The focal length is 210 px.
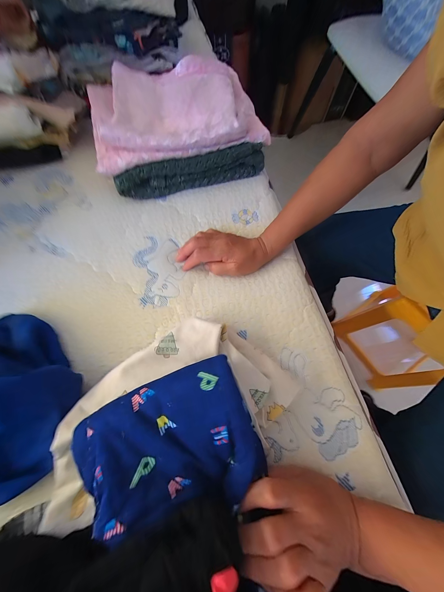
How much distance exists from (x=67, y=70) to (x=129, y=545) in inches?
30.38

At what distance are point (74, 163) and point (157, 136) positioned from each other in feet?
0.836

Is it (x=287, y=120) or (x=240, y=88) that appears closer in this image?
(x=240, y=88)

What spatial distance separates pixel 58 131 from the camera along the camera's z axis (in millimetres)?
437

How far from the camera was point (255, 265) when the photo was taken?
0.355 meters

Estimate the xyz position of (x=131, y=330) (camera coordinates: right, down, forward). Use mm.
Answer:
(-140, 53, 327)

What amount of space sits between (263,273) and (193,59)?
1.396ft

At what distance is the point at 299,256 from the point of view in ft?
1.263

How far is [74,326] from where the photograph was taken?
32.9cm

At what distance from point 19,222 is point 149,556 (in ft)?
1.759

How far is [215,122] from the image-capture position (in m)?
0.365

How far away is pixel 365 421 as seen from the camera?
280 mm

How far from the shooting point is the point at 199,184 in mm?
426

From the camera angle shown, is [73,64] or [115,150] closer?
[115,150]

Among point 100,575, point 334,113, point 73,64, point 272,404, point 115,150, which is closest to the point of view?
point 100,575

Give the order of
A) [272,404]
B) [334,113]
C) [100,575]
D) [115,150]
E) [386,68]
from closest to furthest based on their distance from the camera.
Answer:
[100,575], [272,404], [115,150], [386,68], [334,113]

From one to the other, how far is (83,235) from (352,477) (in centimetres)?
55.4

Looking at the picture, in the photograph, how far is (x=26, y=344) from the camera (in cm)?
28.5

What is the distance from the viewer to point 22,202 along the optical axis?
426 mm

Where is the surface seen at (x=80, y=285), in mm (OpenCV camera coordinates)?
(-237, -18, 354)

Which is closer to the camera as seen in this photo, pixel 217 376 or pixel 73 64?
pixel 217 376

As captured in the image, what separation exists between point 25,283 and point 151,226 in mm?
233

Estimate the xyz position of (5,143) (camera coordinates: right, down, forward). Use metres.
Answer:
(-0.426, -0.299, 0.417)
